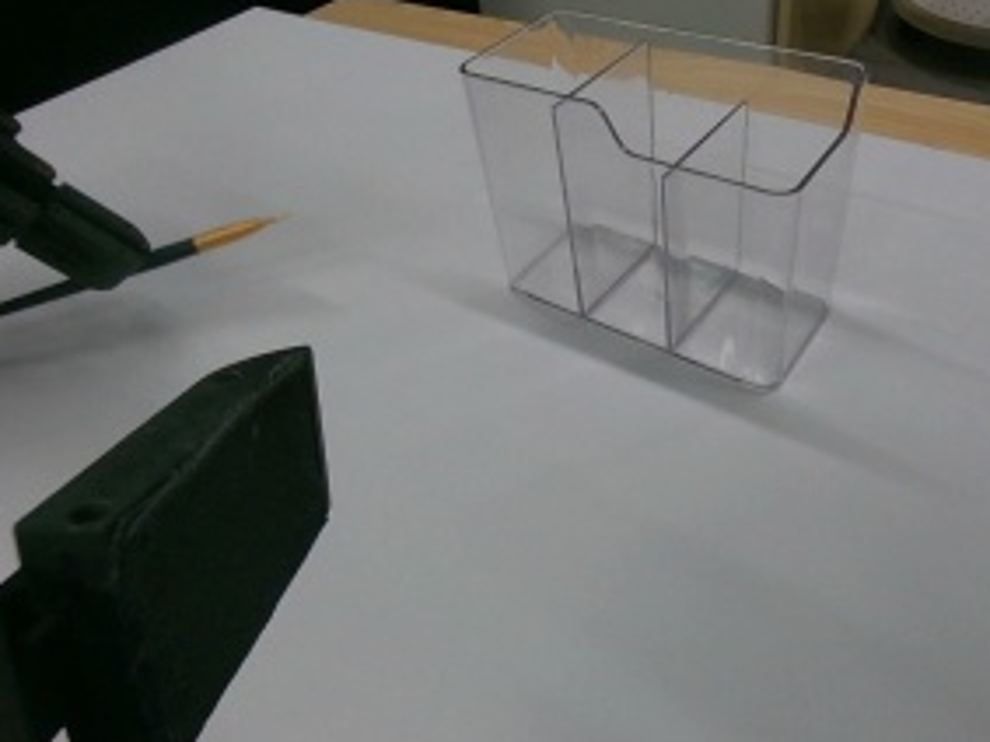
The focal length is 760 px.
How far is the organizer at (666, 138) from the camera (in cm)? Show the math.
Actual size ≈ 11.3 cm
Edges: (621, 331), (674, 31)
Size in pixels = √((674 − 621)² + (331 − 31)²) = 305 px
Distance = focal length × actual size ÷ size in pixels = 760 × 11.3 ÷ 305 = 28.2 cm
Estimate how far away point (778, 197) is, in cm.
22.0
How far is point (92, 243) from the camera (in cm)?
30.3
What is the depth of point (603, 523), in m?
0.24
